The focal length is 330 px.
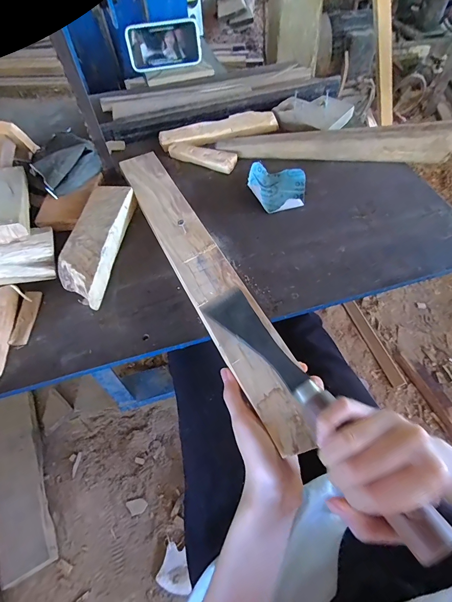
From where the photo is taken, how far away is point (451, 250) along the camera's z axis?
1.361 ft

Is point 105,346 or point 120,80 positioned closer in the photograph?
point 105,346

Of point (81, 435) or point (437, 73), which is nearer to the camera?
point (81, 435)

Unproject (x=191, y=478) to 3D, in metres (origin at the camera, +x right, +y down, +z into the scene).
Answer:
(-0.052, 0.273, 0.502)

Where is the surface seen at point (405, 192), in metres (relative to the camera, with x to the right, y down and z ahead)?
(0.263, -0.159, 0.480)

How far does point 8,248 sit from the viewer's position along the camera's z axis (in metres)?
0.376

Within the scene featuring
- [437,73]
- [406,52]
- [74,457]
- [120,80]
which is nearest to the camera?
[120,80]

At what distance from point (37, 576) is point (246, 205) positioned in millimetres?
1020

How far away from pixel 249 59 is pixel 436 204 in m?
2.537

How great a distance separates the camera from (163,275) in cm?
40.6

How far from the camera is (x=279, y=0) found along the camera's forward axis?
1053mm

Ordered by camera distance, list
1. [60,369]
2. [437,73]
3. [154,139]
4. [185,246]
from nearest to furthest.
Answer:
[60,369] → [185,246] → [154,139] → [437,73]

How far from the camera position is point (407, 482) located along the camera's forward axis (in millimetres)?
208

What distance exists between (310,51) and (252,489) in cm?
137.5

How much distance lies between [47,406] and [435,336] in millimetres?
1380

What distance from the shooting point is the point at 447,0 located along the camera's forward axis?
1.577 m

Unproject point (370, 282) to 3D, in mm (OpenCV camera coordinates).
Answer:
(176, -23, 397)

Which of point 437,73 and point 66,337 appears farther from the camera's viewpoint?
point 437,73

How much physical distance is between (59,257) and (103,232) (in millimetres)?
60

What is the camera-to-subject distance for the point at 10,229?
14.53 inches

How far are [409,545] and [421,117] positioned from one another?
2394 mm

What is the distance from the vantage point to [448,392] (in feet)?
3.520

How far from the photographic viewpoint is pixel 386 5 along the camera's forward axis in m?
0.997
